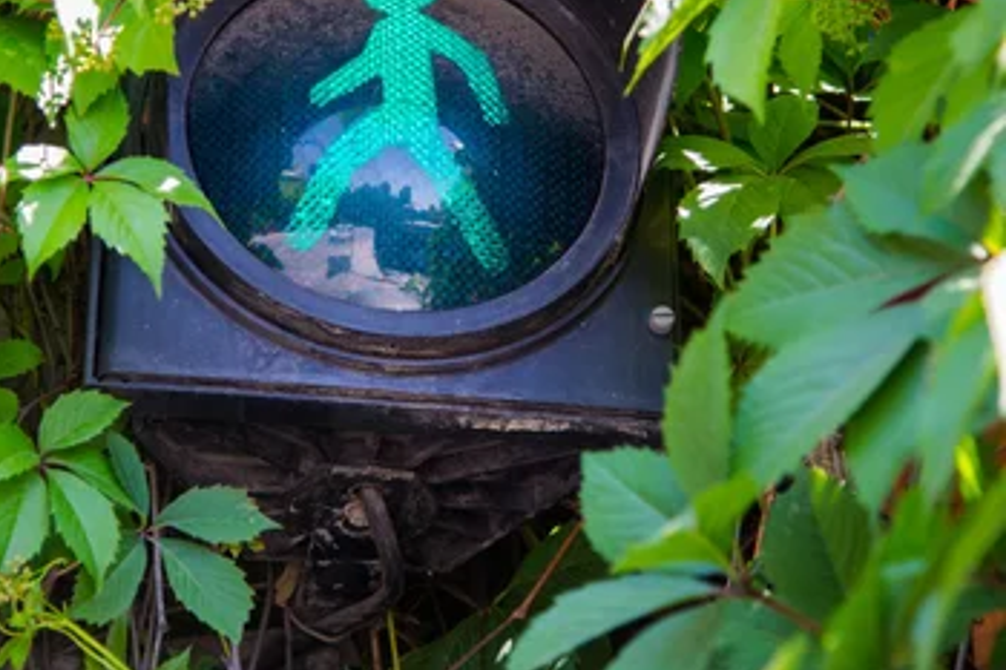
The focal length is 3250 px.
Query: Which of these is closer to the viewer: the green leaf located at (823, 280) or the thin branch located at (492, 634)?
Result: green leaf
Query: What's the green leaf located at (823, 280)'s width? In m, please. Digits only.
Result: 0.043
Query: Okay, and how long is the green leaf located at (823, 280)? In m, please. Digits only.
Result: 0.085
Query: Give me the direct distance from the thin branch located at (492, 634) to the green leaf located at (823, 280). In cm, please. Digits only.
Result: 51.1
